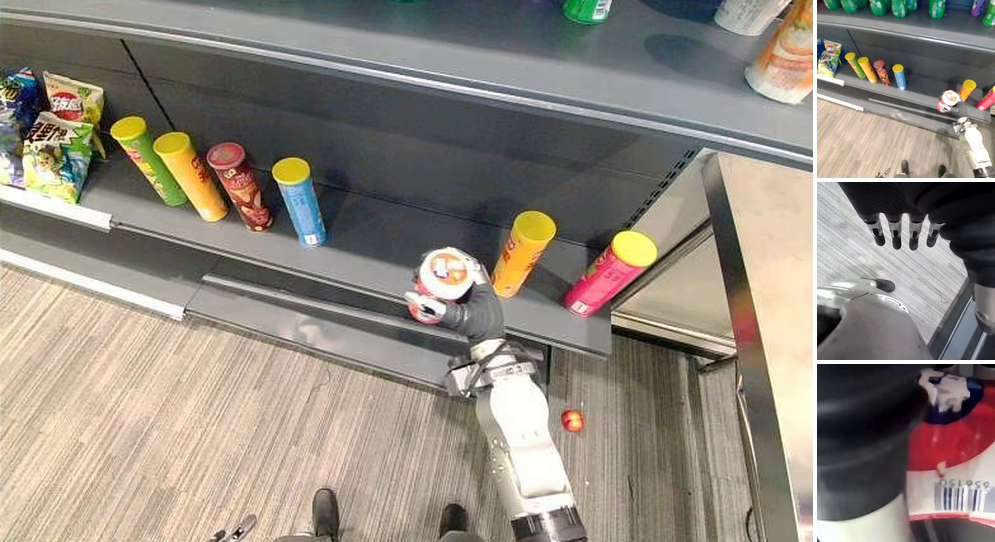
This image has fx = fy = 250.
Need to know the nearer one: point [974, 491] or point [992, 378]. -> Point [974, 491].
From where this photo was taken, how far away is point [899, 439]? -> 0.064 meters.
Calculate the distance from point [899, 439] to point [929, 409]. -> 0.024 meters.
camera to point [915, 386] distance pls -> 0.064 meters.
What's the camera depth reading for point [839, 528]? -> 0.075 meters.
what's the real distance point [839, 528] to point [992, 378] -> 0.099 meters.
